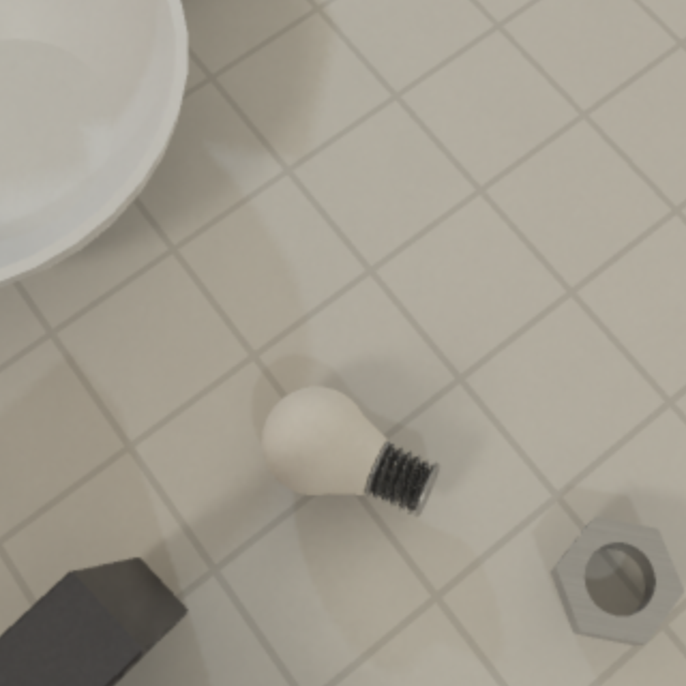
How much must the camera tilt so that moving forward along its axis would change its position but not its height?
72°
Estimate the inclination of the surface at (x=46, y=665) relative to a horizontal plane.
11°
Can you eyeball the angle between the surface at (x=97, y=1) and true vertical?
40°
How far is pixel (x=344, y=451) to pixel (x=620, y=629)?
74mm
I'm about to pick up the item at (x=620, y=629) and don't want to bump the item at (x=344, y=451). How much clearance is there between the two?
33mm
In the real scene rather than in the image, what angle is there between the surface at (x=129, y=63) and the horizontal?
44°
